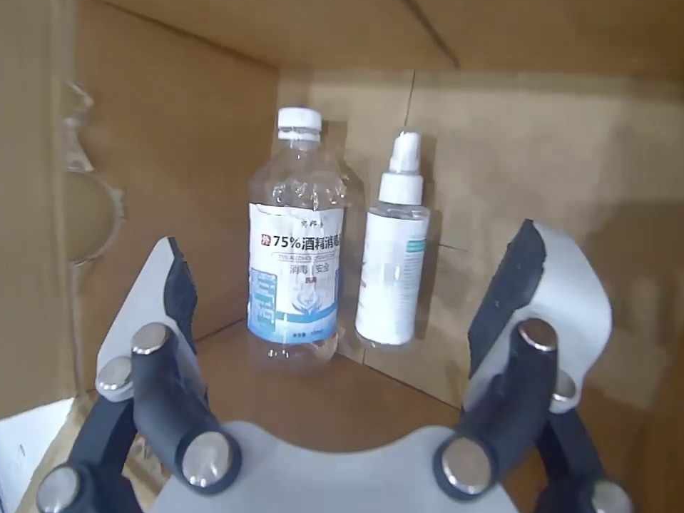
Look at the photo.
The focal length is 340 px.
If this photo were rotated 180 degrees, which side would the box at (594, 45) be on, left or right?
left
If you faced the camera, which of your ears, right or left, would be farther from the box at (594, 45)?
right
